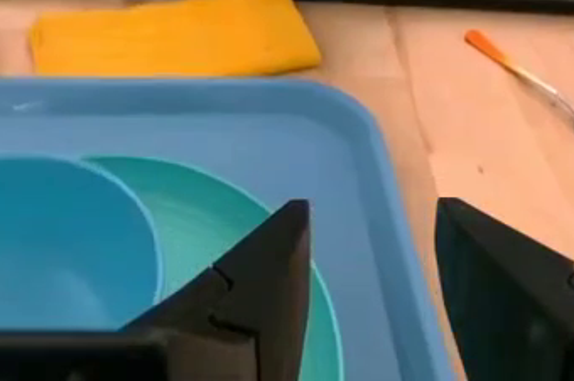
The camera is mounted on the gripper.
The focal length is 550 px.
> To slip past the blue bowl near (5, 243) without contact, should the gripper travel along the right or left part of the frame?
Right.
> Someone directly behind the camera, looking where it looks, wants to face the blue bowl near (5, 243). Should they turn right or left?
Left.
